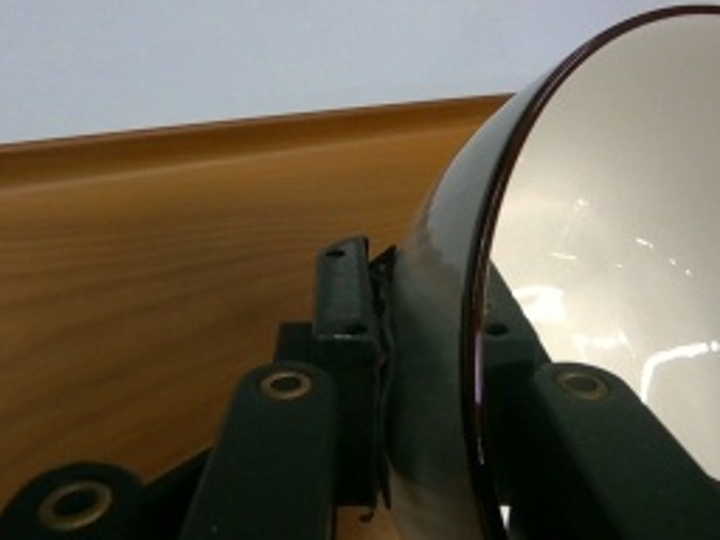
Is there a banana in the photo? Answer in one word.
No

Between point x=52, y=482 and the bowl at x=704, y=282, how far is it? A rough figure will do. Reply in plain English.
About 17 centimeters apart.

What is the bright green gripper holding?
The gripper is black or very dark, not bright green, and it is holding a bowl by its side.

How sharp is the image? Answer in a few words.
Somewhat soft and grainy.

